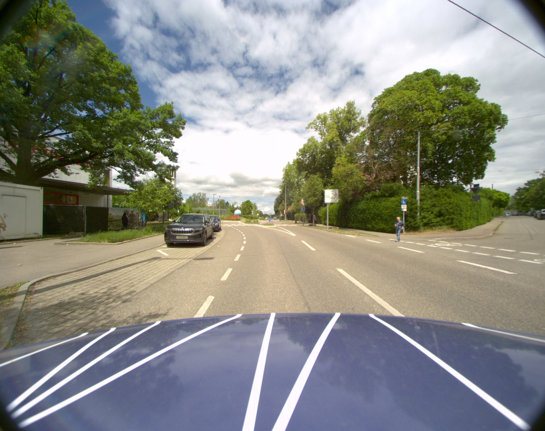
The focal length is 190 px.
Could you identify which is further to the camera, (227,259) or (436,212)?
(436,212)

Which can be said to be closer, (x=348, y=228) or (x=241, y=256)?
(x=241, y=256)

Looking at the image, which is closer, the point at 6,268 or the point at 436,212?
the point at 6,268

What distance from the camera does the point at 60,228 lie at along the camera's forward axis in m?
12.3

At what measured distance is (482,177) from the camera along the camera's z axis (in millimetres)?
17557

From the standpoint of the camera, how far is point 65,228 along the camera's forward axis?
1240 centimetres

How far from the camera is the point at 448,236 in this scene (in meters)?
13.8

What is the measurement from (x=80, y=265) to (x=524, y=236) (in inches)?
976

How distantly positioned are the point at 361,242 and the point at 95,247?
14.1 meters

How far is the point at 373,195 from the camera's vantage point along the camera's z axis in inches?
753

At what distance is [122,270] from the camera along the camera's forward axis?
5.83 metres

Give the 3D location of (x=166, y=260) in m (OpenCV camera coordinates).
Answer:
(-4.02, 1.60, 7.18)

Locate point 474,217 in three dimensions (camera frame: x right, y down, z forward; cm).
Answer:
(2015, -1, 1918)

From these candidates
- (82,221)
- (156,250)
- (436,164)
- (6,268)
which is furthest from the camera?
(436,164)

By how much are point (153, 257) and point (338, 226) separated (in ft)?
79.7

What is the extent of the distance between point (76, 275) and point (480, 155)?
26.9 m

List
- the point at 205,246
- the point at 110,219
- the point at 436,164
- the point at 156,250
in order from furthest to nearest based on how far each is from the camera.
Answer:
1. the point at 436,164
2. the point at 110,219
3. the point at 205,246
4. the point at 156,250

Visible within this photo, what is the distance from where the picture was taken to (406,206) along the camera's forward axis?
15.6 metres

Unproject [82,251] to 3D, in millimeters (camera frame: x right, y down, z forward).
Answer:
(-8137, 1448, 8144)

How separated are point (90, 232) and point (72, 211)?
67.9 inches

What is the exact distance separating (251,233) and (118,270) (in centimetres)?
1213

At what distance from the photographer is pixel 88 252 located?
7981mm

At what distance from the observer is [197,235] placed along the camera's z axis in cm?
905
